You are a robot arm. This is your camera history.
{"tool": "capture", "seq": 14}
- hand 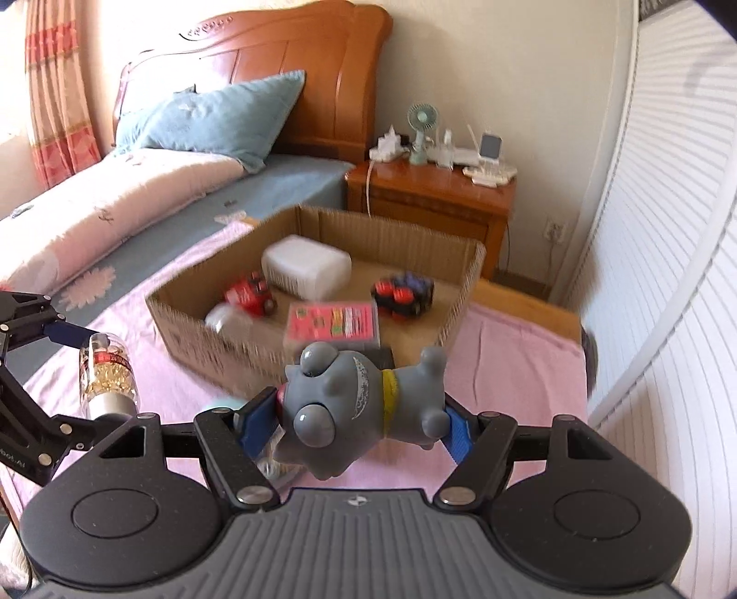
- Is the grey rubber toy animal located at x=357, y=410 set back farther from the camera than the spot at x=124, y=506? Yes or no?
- yes
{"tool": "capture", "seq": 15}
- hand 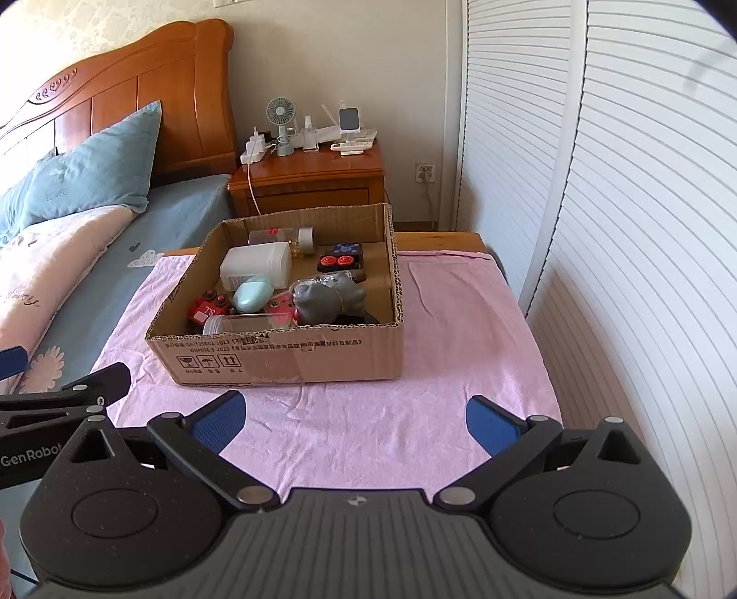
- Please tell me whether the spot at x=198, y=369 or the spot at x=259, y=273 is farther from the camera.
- the spot at x=259, y=273
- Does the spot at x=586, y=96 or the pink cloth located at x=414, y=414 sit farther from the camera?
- the spot at x=586, y=96
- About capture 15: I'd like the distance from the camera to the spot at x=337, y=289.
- 338 mm
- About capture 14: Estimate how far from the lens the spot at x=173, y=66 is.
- 1196 mm
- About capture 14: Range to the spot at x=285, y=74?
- 985 mm
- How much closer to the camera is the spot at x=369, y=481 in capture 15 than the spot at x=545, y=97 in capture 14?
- 579 mm
